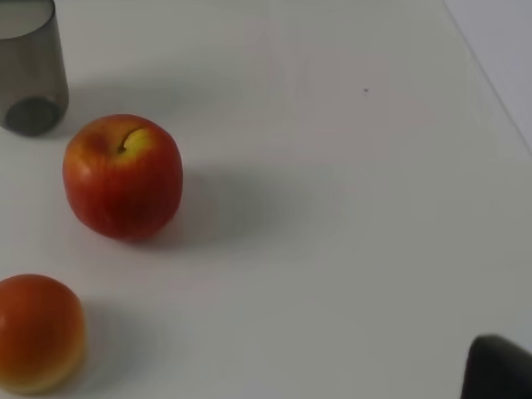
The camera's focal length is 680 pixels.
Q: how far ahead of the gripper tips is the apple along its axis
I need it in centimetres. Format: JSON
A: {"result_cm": 28.8}
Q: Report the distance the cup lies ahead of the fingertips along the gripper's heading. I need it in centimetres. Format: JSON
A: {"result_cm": 41.6}
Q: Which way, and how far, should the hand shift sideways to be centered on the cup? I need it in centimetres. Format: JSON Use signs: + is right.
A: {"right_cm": -12.3}
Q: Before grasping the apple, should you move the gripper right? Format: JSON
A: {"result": false}
